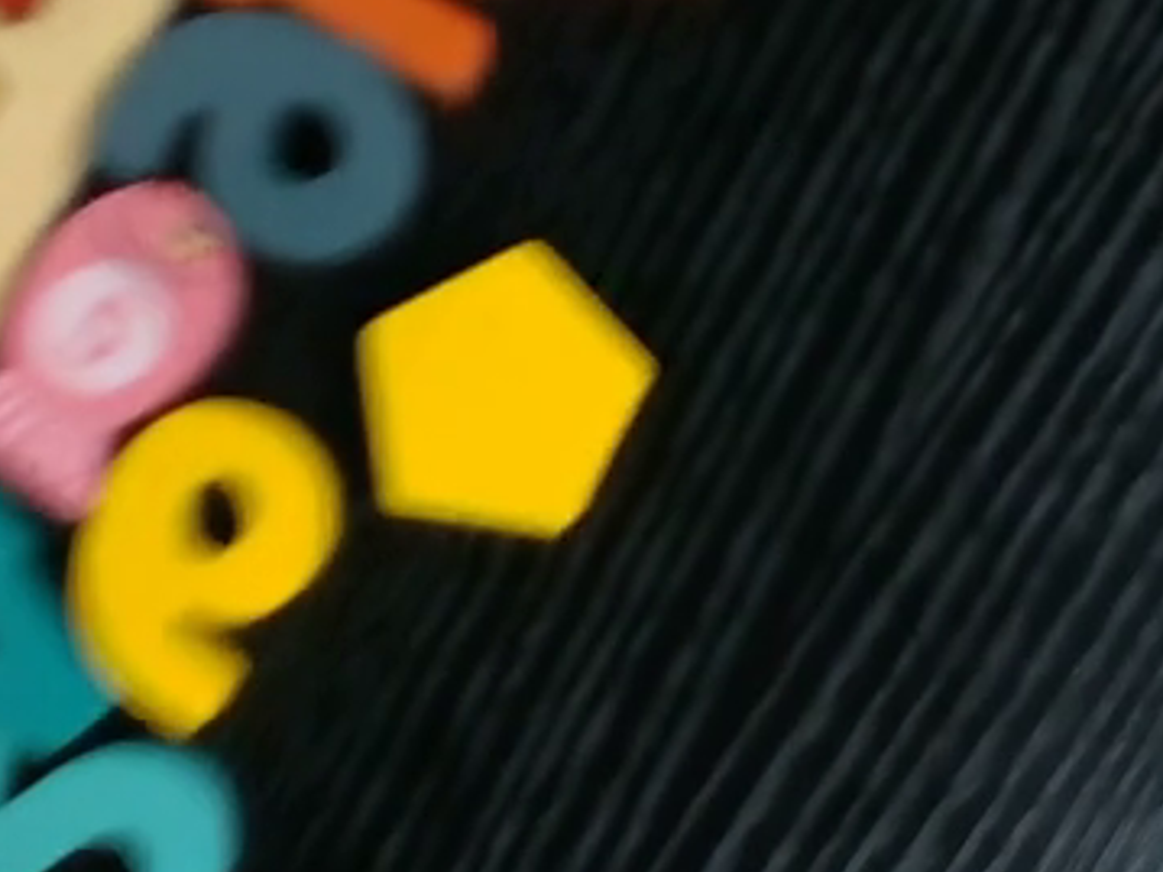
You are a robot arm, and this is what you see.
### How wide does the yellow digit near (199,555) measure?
About 2.7 cm across.

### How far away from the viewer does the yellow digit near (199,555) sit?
That's 25.0 cm.

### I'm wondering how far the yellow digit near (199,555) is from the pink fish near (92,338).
They're about 3.0 cm apart.

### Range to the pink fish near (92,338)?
It's about 24.6 cm away.

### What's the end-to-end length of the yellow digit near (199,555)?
It measures roughly 4.0 cm.

